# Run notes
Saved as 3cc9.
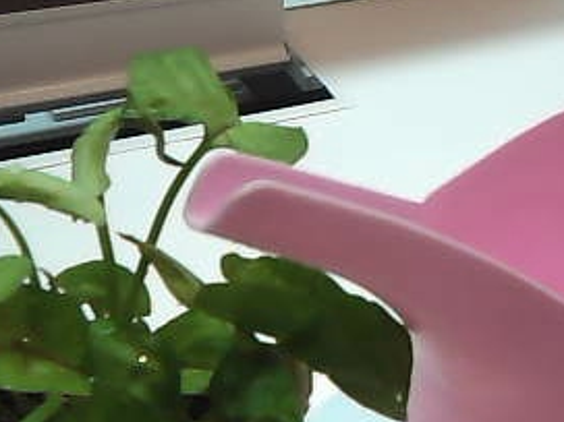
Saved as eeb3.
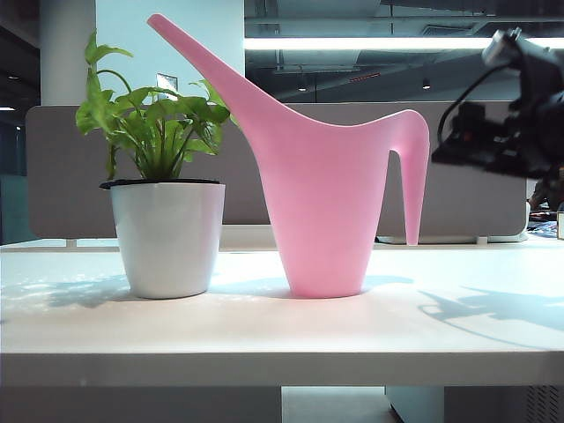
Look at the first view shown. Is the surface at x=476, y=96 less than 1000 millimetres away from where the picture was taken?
Yes
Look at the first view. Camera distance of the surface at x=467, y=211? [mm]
392 millimetres
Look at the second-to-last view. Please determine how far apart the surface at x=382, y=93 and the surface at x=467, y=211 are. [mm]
407 millimetres
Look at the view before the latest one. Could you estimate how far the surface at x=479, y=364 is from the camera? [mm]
302 millimetres
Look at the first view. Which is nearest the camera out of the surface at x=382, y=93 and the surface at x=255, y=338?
The surface at x=255, y=338
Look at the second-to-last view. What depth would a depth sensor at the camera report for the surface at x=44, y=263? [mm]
598 millimetres
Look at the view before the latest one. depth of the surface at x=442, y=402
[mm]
339 millimetres
